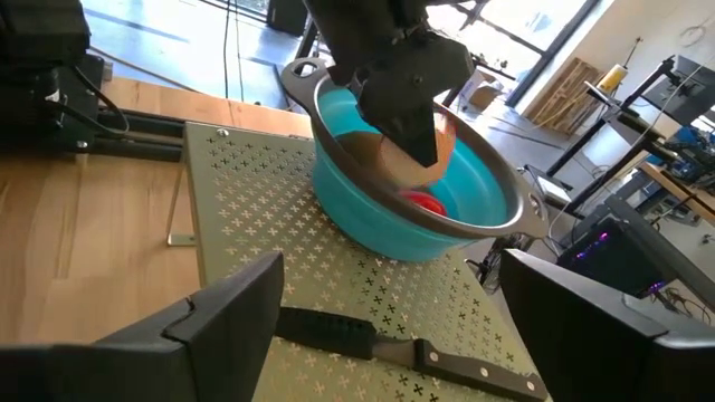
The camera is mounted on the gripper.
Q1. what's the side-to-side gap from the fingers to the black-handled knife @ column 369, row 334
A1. Left: 8 millimeters

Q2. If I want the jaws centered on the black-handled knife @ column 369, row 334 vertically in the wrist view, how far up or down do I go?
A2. Down: 101 millimeters

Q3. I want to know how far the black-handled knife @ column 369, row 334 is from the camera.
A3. 224 millimeters

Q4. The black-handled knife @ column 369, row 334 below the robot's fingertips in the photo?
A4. Yes

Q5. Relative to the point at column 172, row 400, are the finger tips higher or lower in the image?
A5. Higher

